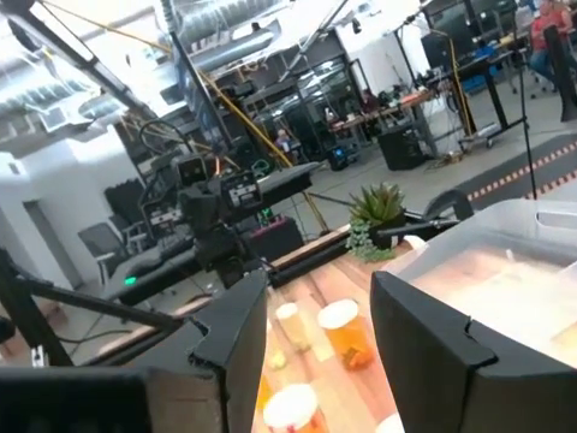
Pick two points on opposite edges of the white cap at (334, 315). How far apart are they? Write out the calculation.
True size ≈ 4.8 cm
Endpoints: (319, 323), (357, 304)
Size in the image = √((357 − 319)² + (323 − 304)²) = 42 px
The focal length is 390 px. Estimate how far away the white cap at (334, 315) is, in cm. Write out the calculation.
Distance = focal length × true size / size in the image = 390 × 4.8 / 42 = 44.6 cm
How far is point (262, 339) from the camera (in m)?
0.092
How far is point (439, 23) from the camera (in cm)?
423.6
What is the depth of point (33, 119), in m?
4.422
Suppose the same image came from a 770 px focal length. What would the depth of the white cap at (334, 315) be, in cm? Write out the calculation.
Distance = focal length × true size / size in the image = 770 × 4.8 / 42 = 88.0 cm
